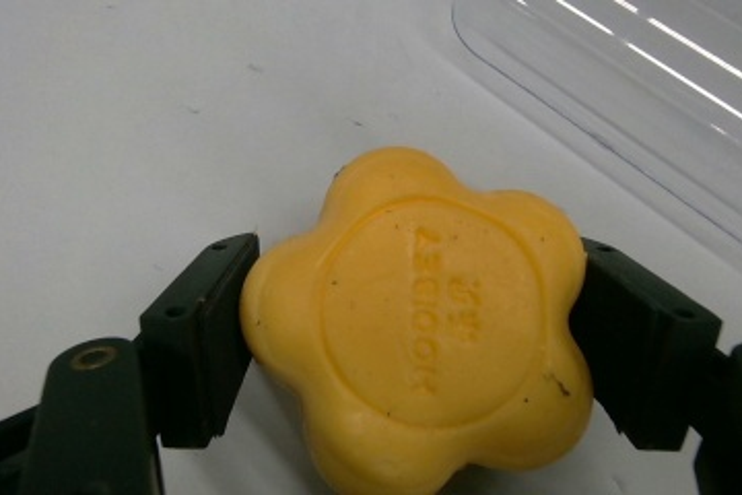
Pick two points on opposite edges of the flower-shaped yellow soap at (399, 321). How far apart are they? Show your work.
Actual size ~ 5.2 cm
Edge pixels: (244, 329), (567, 313)
Size in the image = sqrt((567 - 244)**2 + (329 - 313)**2) = 323 px
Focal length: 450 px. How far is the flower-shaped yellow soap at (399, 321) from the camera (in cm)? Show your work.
Depth = focal length * actual size / size in the image = 450 * 5.2 / 323 = 7.2 cm
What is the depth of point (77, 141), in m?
0.123
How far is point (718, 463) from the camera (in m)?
0.061
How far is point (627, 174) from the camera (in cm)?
12.3
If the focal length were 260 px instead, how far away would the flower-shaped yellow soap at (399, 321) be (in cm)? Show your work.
Depth = focal length * actual size / size in the image = 260 * 5.2 / 323 = 4.2 cm
